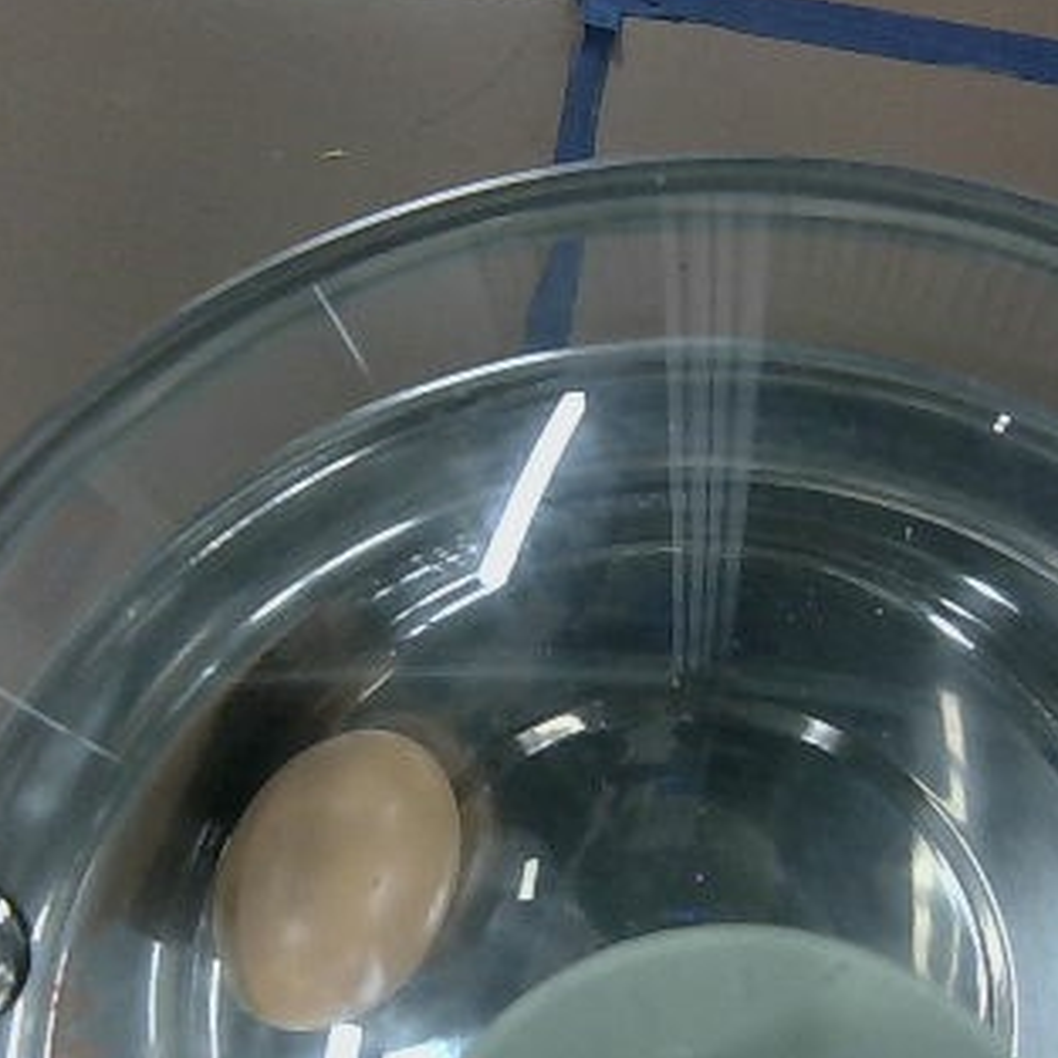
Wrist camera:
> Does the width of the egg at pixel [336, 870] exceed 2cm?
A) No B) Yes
B
